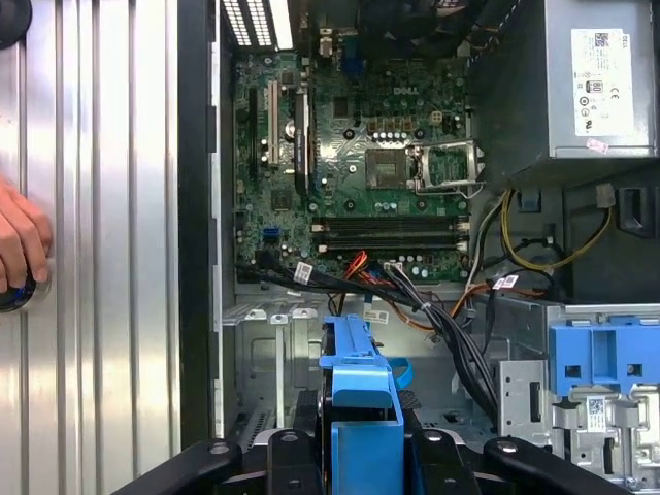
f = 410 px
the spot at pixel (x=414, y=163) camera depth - 43 centimetres
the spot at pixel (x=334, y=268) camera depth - 42 centimetres
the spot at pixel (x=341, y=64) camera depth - 43 centimetres
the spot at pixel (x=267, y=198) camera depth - 43 centimetres
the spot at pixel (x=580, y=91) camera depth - 29 centimetres
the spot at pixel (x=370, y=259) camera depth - 42 centimetres
